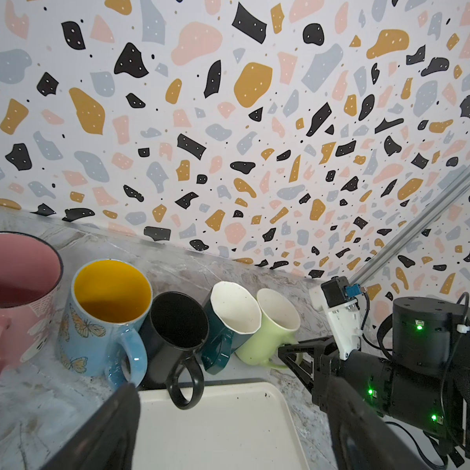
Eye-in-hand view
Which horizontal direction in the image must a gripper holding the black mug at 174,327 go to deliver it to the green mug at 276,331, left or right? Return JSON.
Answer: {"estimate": "right"}
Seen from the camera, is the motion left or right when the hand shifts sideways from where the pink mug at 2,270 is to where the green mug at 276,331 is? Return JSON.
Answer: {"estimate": "right"}
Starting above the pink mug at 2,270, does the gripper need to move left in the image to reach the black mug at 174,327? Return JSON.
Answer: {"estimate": "no"}
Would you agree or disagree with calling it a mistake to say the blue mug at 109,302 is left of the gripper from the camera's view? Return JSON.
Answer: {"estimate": "disagree"}
